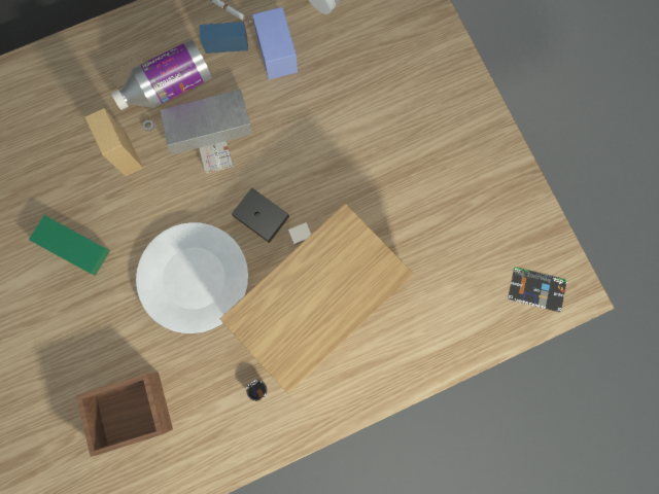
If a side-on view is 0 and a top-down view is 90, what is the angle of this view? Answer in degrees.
80
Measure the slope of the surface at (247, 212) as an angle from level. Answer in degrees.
0
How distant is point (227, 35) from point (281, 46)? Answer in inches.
3.7
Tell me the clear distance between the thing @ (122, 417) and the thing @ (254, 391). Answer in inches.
4.9
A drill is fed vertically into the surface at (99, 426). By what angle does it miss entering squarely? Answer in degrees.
88
